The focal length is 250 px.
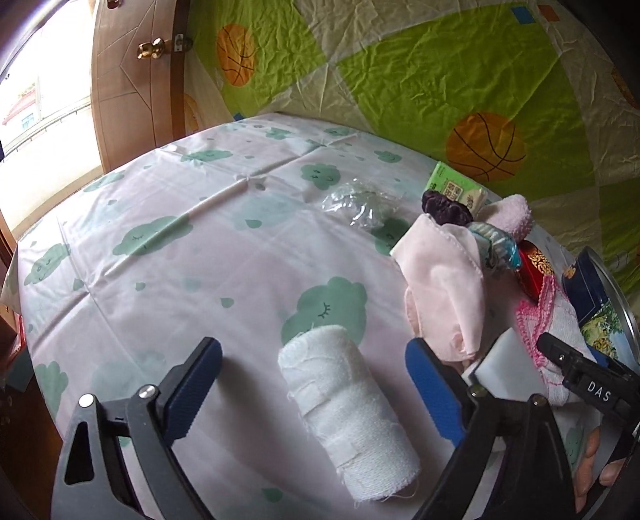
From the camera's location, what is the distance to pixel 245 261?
0.162 meters

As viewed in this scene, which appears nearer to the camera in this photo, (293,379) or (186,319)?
(293,379)

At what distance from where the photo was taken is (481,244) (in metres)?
0.156

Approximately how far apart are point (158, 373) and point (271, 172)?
0.226 metres

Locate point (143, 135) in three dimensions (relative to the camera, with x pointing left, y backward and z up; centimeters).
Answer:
(56.4, -56.8, 46.0)

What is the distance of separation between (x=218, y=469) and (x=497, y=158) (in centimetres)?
52.0

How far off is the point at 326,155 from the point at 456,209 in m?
0.192

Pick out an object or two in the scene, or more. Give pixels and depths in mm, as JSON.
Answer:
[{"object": "white bandage roll", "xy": [348, 416], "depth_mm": 79}, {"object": "cloud-print worktop", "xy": [160, 256], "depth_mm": 152}]

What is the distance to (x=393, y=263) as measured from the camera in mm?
183

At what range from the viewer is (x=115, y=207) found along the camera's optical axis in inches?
7.19

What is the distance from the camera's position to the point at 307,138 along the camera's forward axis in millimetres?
354

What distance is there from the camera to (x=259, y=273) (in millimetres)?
157

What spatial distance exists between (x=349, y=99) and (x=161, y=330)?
46.7 cm

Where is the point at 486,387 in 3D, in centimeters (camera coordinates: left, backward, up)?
(-8.7, -9.0, -5.7)

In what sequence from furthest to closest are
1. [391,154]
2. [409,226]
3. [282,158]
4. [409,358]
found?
1. [391,154]
2. [282,158]
3. [409,226]
4. [409,358]

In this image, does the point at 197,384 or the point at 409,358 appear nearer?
the point at 197,384

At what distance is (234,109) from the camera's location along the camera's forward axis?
0.511 m

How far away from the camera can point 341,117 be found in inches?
16.37
